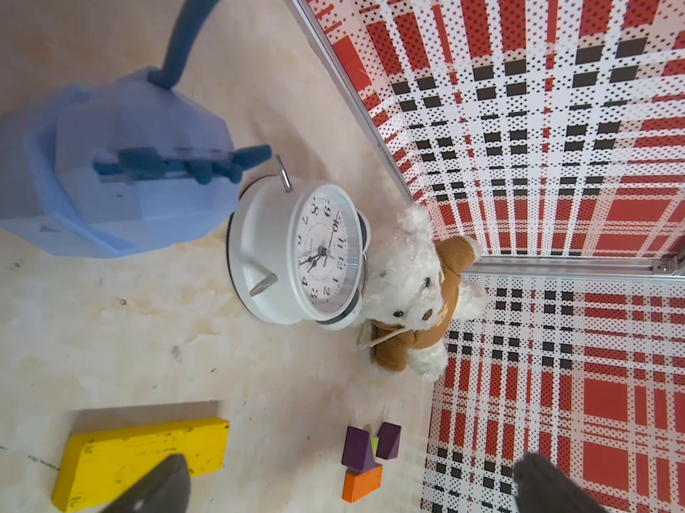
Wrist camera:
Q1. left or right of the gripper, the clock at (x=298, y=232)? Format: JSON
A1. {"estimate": "left"}

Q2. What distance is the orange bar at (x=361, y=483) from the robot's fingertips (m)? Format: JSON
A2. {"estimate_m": 0.374}

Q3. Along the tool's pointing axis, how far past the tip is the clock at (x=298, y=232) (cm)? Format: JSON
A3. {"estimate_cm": 15.1}

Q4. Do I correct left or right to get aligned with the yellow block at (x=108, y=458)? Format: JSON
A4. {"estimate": "left"}

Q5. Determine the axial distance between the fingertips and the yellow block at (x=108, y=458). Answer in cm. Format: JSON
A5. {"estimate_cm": 4.9}

